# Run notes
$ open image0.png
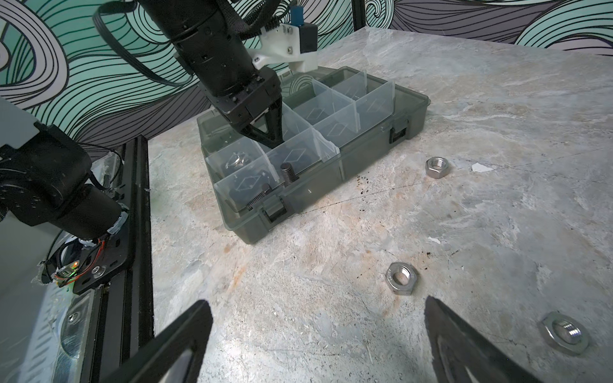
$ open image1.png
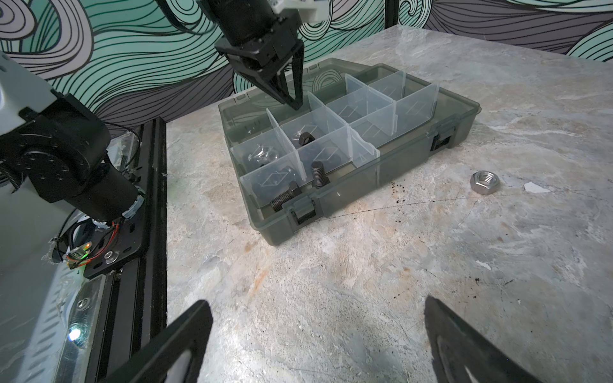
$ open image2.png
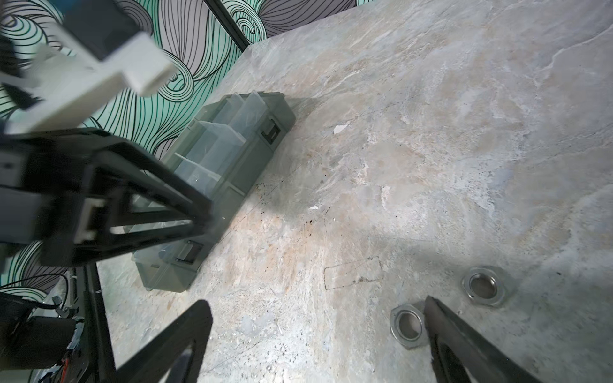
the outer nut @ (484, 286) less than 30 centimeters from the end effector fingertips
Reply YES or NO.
YES.

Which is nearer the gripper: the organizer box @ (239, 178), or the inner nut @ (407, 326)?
inner nut

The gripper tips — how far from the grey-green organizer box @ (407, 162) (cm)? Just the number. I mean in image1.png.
21.8

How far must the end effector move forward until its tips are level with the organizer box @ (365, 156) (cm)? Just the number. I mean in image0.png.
20.8

